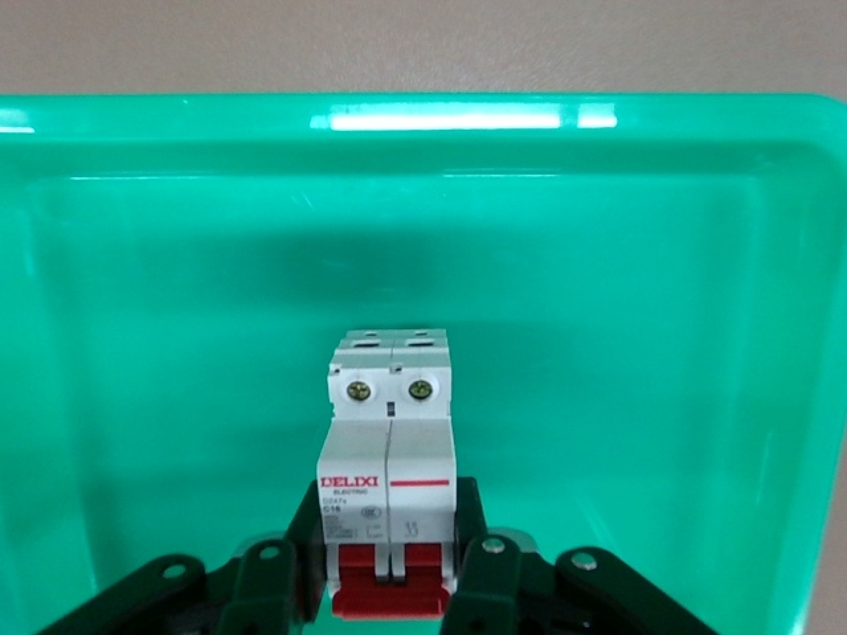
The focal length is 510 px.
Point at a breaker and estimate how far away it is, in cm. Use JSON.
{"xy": [387, 466], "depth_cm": 13.0}
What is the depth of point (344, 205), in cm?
19.3
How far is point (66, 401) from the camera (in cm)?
20.9
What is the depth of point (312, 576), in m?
0.126
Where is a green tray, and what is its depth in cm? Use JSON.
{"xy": [625, 261], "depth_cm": 19.9}
